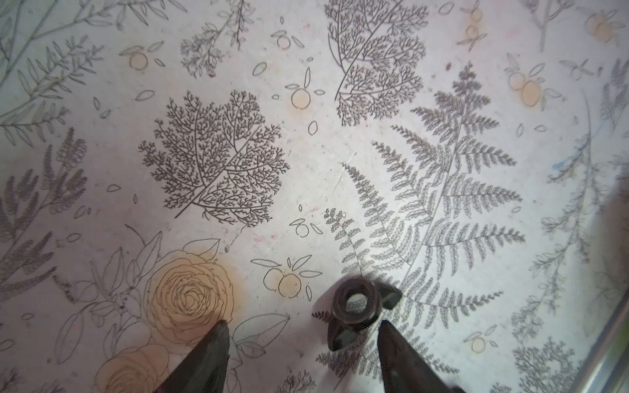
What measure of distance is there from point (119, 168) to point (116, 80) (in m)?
0.04

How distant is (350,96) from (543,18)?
11.4 cm

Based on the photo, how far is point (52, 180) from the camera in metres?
0.09

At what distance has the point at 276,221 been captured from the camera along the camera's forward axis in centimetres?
10.2

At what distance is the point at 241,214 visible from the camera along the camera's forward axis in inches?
3.94

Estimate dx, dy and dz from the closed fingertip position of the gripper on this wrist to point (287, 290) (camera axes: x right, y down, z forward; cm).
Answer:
(-0.8, -1.4, 0.8)

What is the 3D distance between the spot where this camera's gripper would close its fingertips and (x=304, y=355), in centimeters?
1.6

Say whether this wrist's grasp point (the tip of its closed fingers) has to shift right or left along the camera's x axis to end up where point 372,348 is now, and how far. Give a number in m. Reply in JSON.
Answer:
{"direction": "right", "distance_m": 0.033}

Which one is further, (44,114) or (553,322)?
(553,322)

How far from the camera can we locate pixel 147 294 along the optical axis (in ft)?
0.31

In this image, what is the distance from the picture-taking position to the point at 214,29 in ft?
0.33

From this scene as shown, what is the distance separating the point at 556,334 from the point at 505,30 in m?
0.15

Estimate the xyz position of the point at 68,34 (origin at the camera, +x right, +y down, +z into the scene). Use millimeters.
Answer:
(-101, -69, 94)

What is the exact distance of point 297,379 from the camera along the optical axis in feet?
0.33

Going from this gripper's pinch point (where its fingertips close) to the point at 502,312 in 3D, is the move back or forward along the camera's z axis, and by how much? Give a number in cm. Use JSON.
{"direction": "forward", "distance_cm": 1.9}

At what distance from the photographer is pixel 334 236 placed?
0.342 feet

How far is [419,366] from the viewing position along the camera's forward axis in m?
0.07

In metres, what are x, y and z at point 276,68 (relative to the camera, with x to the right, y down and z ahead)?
(-0.014, -0.060, 0.103)

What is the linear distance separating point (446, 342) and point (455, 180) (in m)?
0.08

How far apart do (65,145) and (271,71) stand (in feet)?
0.30

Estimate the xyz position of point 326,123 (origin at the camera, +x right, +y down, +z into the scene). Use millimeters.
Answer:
(10, -37, 105)

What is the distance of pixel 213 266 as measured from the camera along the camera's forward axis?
9.9 cm

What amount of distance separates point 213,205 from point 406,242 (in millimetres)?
93

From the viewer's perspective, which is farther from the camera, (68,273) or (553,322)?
(553,322)
